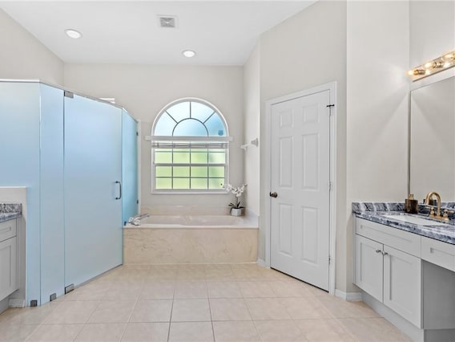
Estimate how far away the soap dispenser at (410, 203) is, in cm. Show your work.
Edges: (411, 193), (411, 213)
Real size ~ 18.0 cm
Apparent size = 213 - 193 = 20 px
Focal length ~ 240 px
Depth = focal length * real size / apparent size = 240 * 18.0 / 20 = 216.0 cm
